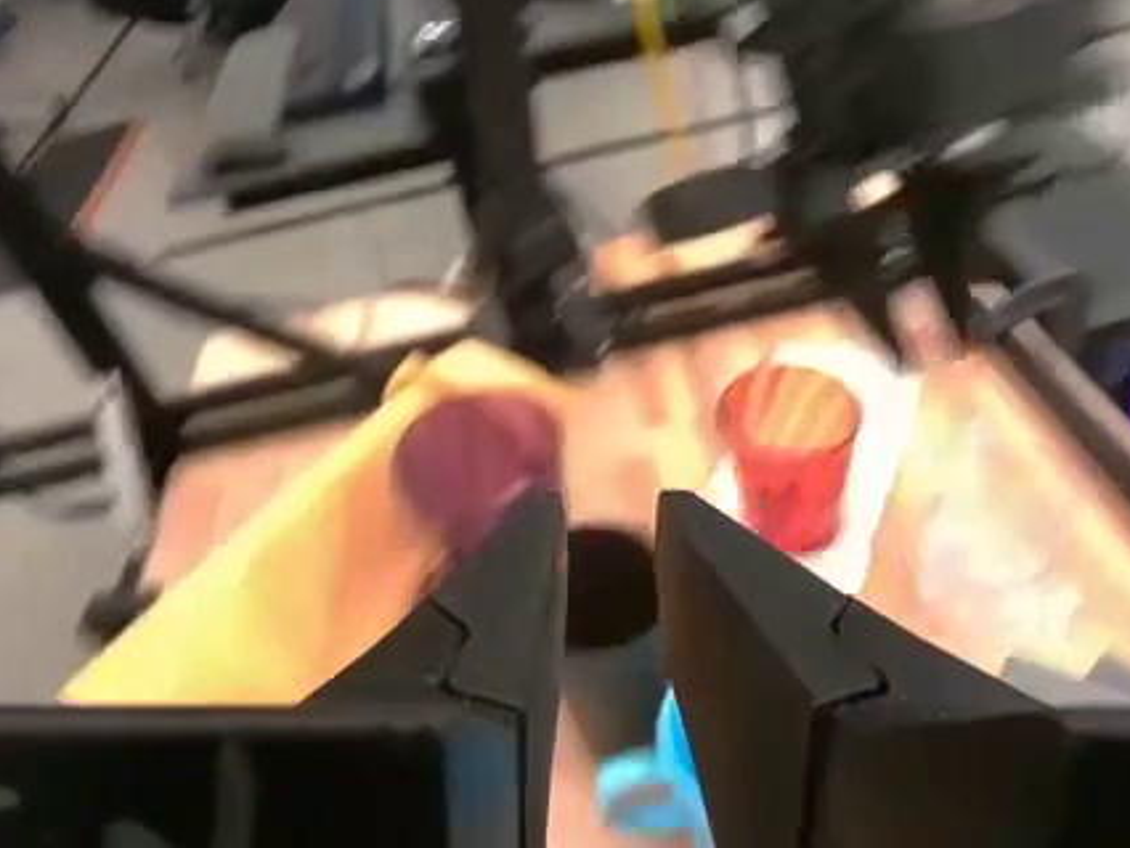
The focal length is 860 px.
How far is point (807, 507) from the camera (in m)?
0.556
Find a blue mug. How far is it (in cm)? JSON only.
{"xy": [648, 780], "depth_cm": 39.0}
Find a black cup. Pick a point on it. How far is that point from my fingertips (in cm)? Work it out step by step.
Where the fingertips would meet: at (621, 523), depth: about 10.9 cm
Black cup: at (595, 555), depth: about 43.6 cm
Ahead = object depth - fingertip depth = 43.6 - 10.9 = 32.7 cm
Right of the fingertips: about 1.8 cm
Down from the fingertips: about 7.2 cm
Straight-line distance = sqrt(ahead^2 + right^2 + down^2) = sqrt(32.7^2 + 1.8^2 + 7.2^2) = 33.5 cm
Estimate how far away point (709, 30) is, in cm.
108.9
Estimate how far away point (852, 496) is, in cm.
61.9
